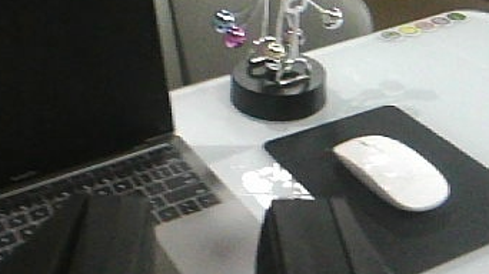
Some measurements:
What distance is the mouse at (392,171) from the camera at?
It's about 61.0 cm away.
